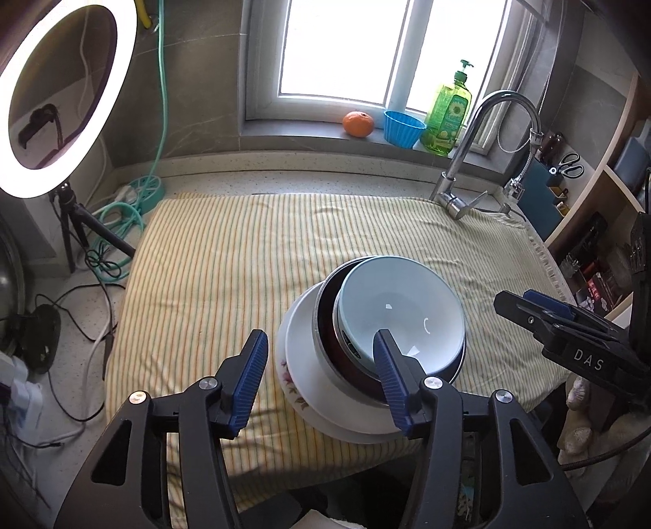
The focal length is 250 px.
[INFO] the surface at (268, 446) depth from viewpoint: 20.6 cm.
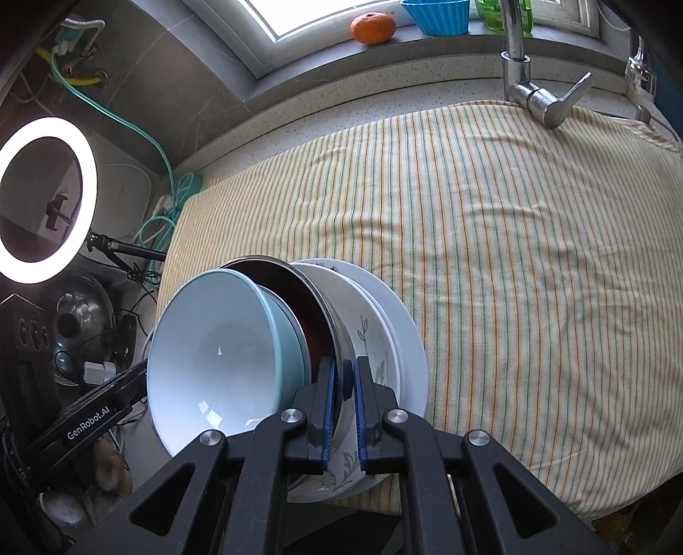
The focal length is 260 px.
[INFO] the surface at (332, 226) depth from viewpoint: 25.0 cm.
